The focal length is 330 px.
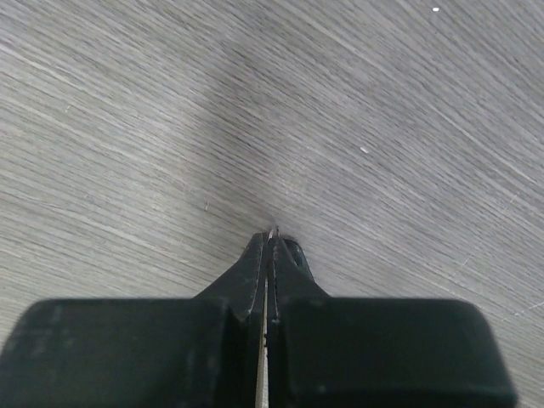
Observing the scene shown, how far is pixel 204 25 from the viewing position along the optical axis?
128mm

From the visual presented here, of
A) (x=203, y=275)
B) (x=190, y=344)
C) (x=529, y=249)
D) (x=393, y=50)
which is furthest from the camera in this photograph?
(x=529, y=249)

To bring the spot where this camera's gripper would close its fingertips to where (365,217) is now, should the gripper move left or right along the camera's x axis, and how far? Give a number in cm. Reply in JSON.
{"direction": "right", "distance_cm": 4.8}

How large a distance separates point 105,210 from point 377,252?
13.3 centimetres

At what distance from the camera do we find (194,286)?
16.4 cm

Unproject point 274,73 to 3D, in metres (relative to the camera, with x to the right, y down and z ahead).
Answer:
(0.001, -0.054, 0.137)

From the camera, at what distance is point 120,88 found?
0.131 metres

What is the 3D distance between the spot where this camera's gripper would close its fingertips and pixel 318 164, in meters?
0.043

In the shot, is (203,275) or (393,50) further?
(203,275)

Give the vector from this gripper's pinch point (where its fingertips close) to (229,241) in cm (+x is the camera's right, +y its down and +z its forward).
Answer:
(-1.8, 0.0, 1.0)

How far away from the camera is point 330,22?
13.3 centimetres

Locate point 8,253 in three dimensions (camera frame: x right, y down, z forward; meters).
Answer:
(-0.117, 0.022, 0.146)

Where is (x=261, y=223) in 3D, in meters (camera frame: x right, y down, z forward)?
(-0.006, 0.010, 0.158)

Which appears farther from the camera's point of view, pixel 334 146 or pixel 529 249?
pixel 529 249

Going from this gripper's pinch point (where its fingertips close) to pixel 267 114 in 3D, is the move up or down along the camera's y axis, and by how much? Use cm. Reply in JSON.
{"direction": "up", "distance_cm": 5.6}

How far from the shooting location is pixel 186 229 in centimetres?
15.4

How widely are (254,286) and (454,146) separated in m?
0.127

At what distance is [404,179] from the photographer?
16.1 cm

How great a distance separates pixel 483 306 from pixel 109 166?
21.6 cm

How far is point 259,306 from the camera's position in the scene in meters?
0.072

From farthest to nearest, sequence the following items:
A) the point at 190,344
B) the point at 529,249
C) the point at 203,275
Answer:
the point at 529,249
the point at 203,275
the point at 190,344

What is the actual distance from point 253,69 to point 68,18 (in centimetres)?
7.0

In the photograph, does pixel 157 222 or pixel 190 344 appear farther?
pixel 157 222

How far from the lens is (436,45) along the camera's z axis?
14.2cm

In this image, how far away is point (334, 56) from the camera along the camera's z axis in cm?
13.8

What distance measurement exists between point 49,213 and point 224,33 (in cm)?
10.6

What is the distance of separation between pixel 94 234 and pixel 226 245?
59mm
